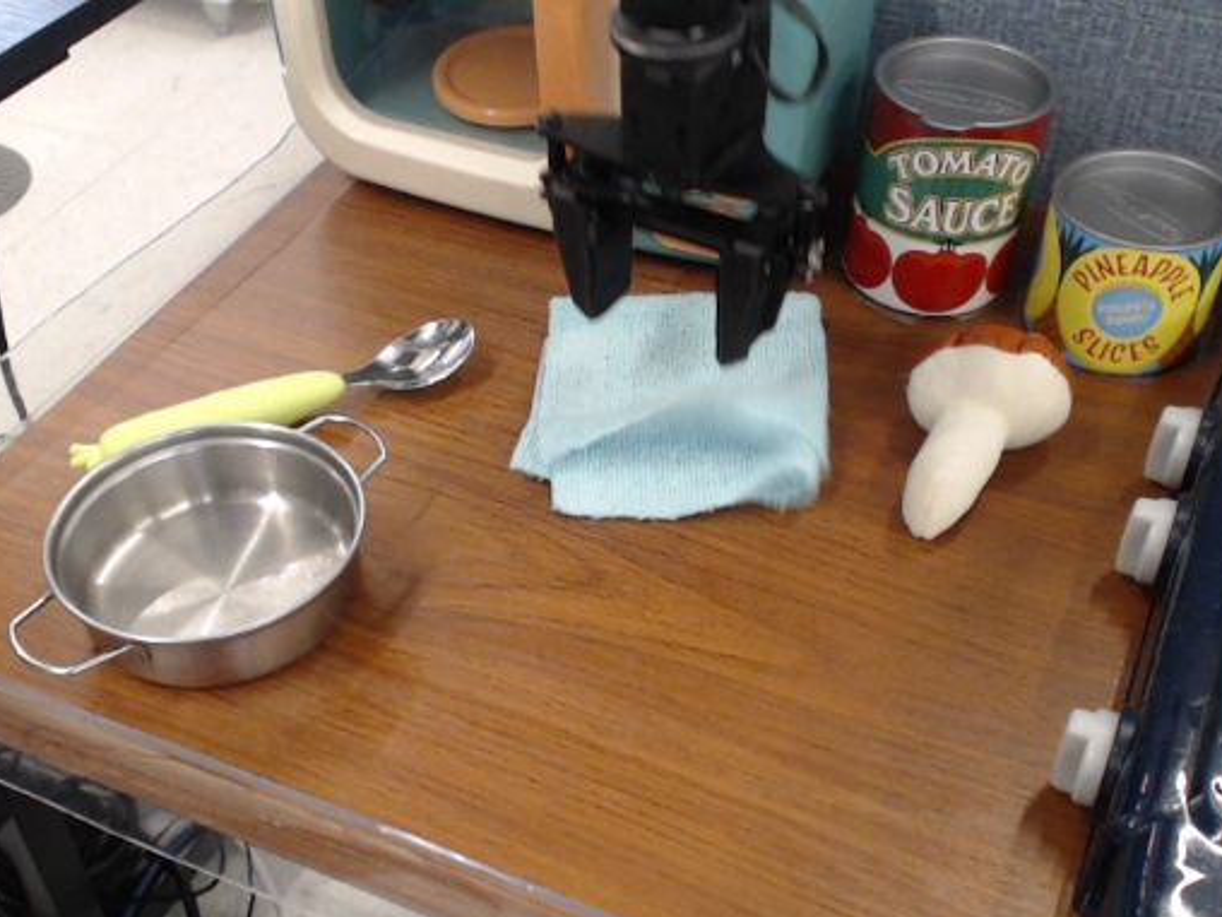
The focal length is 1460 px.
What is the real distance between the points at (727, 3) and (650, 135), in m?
0.05
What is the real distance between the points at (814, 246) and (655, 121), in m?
0.06
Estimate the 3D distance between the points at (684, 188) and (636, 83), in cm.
3.5
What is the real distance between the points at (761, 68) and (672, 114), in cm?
4.1
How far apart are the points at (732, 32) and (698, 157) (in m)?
0.04
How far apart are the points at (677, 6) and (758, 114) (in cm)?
6.3
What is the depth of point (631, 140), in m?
0.46
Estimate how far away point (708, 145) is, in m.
0.45
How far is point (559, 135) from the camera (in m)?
0.48
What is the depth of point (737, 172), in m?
0.46
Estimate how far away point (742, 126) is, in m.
0.46
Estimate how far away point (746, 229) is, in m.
0.47
